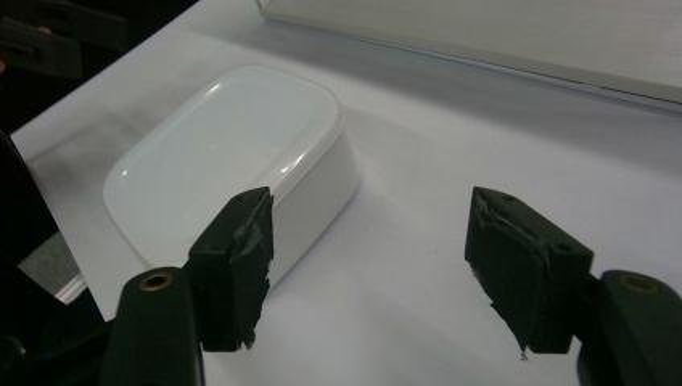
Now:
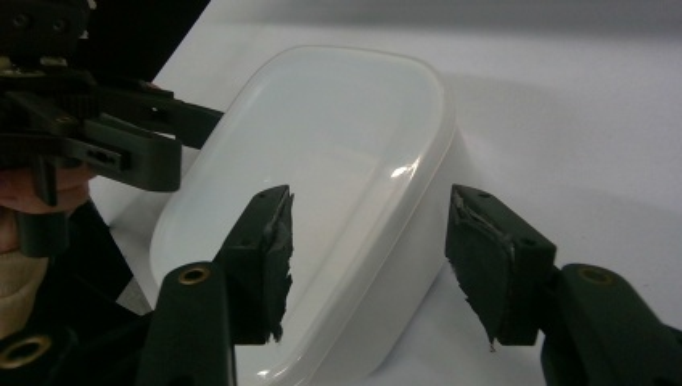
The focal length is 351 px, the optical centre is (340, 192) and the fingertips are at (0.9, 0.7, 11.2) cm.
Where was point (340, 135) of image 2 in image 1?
[262, 133]
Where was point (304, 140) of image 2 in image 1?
[238, 131]
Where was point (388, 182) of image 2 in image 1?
[284, 165]
